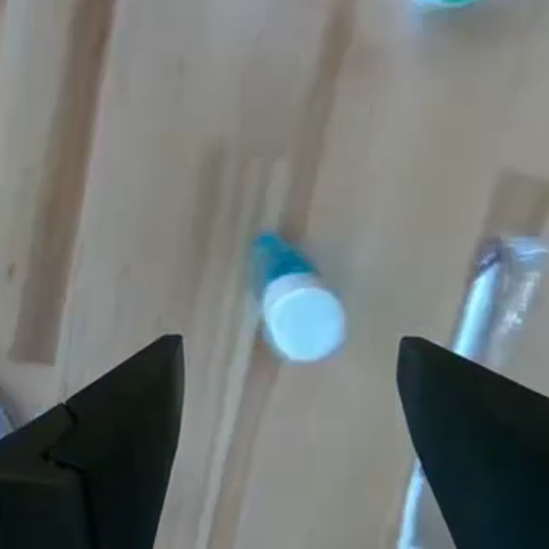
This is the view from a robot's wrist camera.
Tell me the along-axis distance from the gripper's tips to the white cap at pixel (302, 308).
0.046 m
